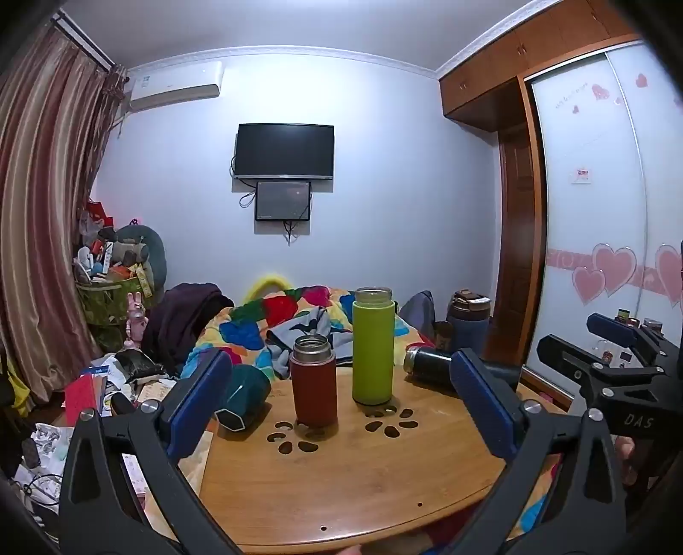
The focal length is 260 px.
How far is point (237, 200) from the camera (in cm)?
182.9
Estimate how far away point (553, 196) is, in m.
1.147
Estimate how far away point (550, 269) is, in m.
1.227
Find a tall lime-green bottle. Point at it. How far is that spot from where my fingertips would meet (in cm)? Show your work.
Where the fingertips would meet: at (340, 345), depth ≈ 13.1 cm
Tall lime-green bottle: at (373, 305), depth ≈ 35.9 cm
Ahead = object depth − fingertip depth = 35.9 − 13.1 = 22.8 cm
Right of the fingertips ≈ 4.5 cm
Down from the fingertips ≈ 0.5 cm
Distance = √(ahead² + right² + down²) = √(22.8² + 4.5² + 0.5²) = 23.2 cm
